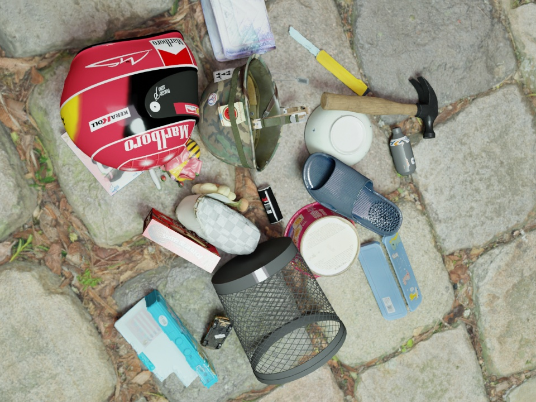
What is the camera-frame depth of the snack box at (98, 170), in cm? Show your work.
Edge pixels: (61, 135), (139, 175)
Physical size across the view ≈ 17.7 cm
Apparent size = √((139 − 61)² + (175 − 135)²) = 88 px
Focal length ≈ 510 px
Depth = focal length × physical size ÷ apparent size = 510 × 17.7 ÷ 88 = 102.6 cm
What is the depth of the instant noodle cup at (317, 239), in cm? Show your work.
Edge pixels: (302, 207), (347, 268)
Physical size across the view ≈ 17.1 cm
Apparent size = √((347 − 302)² + (268 − 207)²) = 76 px
Depth = focal length × physical size ÷ apparent size = 510 × 17.1 ÷ 76 = 114.8 cm
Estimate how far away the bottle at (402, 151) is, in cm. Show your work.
Edge pixels: (395, 127), (407, 175)
Physical size across the view ≈ 11.3 cm
Apparent size = √((407 − 395)² + (175 − 127)²) = 49 px
Depth = focal length × physical size ÷ apparent size = 510 × 11.3 ÷ 49 = 117.6 cm
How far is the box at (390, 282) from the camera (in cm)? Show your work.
Edge pixels: (371, 241), (401, 318)
Physical size across the view ≈ 19.4 cm
Apparent size = √((401 − 371)² + (318 − 241)²) = 83 px
Depth = focal length × physical size ÷ apparent size = 510 × 19.4 ÷ 83 = 119.2 cm
